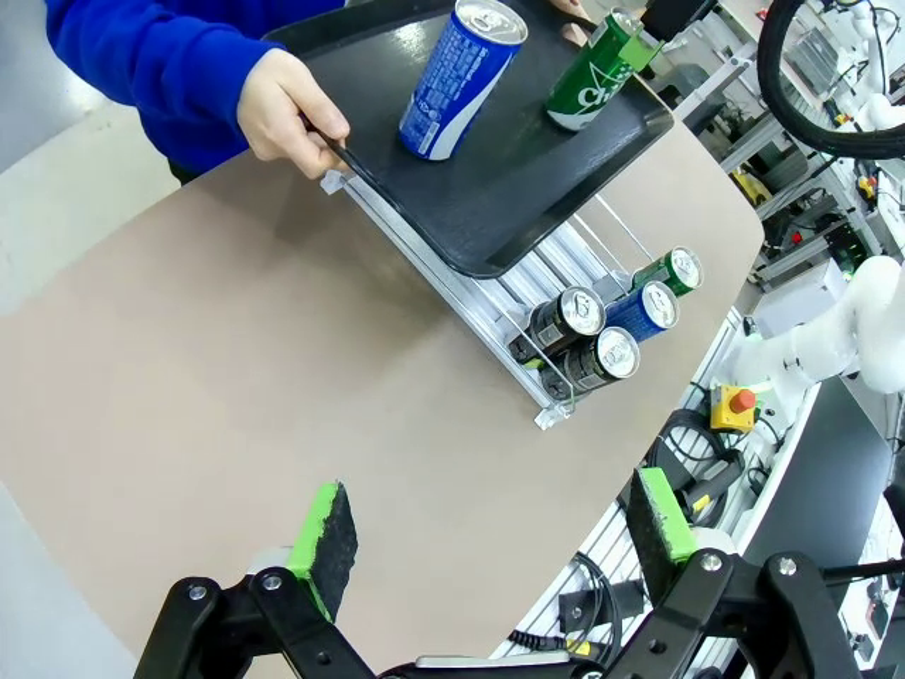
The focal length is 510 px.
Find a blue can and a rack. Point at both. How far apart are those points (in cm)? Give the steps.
Blue can: pixel (648, 311), depth ≈ 48.6 cm
Rack: pixel (495, 307), depth ≈ 58.3 cm
Difference across the image ≈ 14.7 cm
Depth difference = 58.3 - 48.6 = 9.7 cm
Total distance = sqrt(difference across the image^2 + depth difference^2) = sqrt(14.7^2 + 9.7^2) = 17.6 cm
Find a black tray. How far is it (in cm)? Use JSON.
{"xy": [482, 205], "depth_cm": 44.2}
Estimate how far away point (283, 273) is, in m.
0.513
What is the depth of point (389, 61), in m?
0.461
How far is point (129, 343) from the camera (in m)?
0.434
